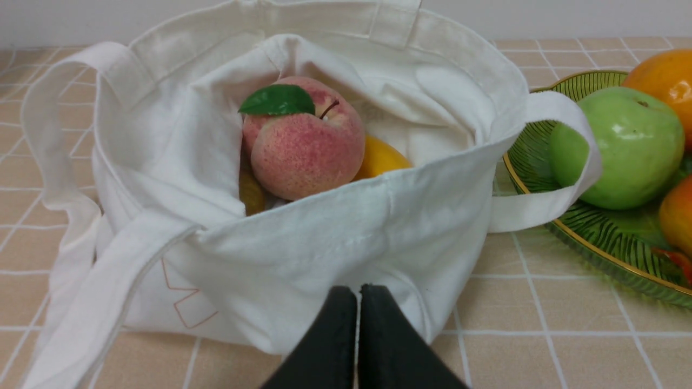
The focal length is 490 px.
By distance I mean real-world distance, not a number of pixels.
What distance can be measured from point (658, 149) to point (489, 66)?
117 mm

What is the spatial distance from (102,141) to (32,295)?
121 millimetres

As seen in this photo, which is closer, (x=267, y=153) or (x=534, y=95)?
(x=534, y=95)

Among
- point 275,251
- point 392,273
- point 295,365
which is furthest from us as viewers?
point 392,273

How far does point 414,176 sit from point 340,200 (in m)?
0.033

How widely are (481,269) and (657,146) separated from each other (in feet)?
0.415

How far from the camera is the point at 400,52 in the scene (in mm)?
307

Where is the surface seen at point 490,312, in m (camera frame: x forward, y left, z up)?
(0.278, -0.081, -0.064)

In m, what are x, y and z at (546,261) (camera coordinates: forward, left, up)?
(0.308, -0.125, -0.038)

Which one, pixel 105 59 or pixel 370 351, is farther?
pixel 105 59

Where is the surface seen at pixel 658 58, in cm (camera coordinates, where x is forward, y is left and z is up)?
(34.7, -22.0, 10.1)

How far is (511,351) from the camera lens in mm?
260

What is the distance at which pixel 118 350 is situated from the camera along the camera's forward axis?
25.9 cm

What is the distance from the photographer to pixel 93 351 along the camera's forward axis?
14.7 centimetres

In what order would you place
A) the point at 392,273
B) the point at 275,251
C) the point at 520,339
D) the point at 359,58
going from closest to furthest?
1. the point at 275,251
2. the point at 392,273
3. the point at 520,339
4. the point at 359,58

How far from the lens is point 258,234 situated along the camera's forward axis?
184 millimetres

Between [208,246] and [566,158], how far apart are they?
23.7cm

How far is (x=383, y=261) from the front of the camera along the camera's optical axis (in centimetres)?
22.0

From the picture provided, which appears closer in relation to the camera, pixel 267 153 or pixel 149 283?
pixel 149 283

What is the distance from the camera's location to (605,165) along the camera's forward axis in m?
0.298

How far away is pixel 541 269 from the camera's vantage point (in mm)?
303

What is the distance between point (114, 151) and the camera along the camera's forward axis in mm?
237

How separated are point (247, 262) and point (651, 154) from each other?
0.247 metres
